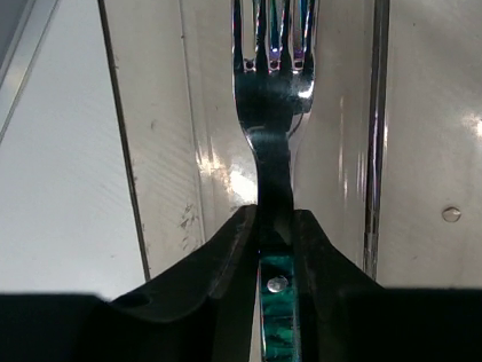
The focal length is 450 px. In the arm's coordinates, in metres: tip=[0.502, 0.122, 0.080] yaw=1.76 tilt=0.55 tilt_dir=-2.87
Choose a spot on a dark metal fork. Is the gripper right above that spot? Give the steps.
Dark metal fork: at (273, 81)
Going straight down, the gripper lands at: (276, 217)
Gap right in the image ≈ 0.000 m
Gap up in the image ≈ 0.046 m
Image right, in the arm's axes = (cos(yaw), sin(yaw)) = (cos(1.76), sin(1.76)) = (-0.188, 0.982)
Image up, in the arm's axes = (-sin(yaw), cos(yaw)) = (-0.982, -0.188)
Move = gap right · image right + gap up · image up = 0.000 · (-0.188, 0.982) + 0.046 · (-0.982, -0.188) = (-0.045, -0.009) m
New position = tip + move = (0.502, 0.122) + (-0.045, -0.009) = (0.457, 0.113) m
Distance to move = √((-0.045)² + (-0.009)²) = 0.046 m
Lined up (within 0.02 m)? 0.046 ≥ 0.02, so no
